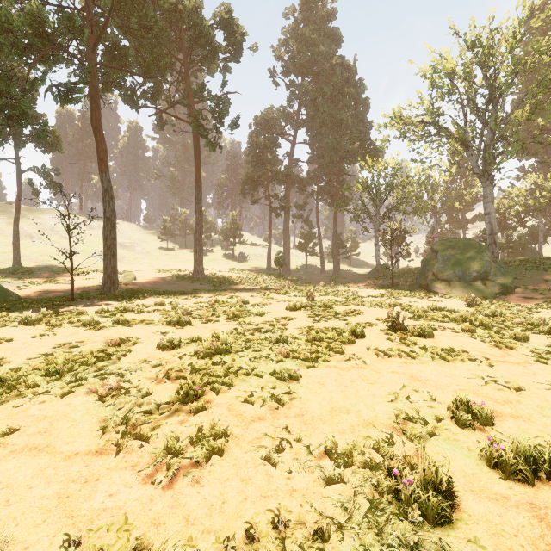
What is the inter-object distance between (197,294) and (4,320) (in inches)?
393

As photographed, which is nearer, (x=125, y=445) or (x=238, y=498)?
(x=238, y=498)

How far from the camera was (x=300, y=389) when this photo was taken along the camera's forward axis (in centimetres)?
494

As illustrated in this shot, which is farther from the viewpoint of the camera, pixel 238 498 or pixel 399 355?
pixel 399 355

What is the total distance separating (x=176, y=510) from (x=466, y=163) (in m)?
67.1

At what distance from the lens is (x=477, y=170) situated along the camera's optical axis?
25594mm

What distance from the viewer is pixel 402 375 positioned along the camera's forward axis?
5566mm

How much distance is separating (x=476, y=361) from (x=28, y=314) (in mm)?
13938

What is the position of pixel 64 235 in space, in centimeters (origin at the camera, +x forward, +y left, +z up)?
(4984, 3824, 724)

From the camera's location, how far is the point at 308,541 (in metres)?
2.25

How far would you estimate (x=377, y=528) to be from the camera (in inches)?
91.8

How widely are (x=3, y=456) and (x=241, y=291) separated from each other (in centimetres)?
1763

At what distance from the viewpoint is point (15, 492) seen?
2736 mm

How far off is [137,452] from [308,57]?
151ft

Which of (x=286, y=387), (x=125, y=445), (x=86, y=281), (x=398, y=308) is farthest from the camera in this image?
(x=86, y=281)

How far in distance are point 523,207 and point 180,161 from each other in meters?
72.3

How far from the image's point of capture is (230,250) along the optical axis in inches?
2291

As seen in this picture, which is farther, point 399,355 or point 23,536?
point 399,355

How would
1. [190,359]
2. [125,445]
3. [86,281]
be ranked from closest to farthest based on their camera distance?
[125,445] → [190,359] → [86,281]

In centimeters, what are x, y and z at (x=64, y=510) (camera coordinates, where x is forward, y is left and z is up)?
(254, 195, -217)

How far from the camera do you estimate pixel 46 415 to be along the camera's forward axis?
407 cm

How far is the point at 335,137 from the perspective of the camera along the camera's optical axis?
37625 millimetres

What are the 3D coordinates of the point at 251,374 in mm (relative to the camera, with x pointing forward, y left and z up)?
(5531, 475, -1979)
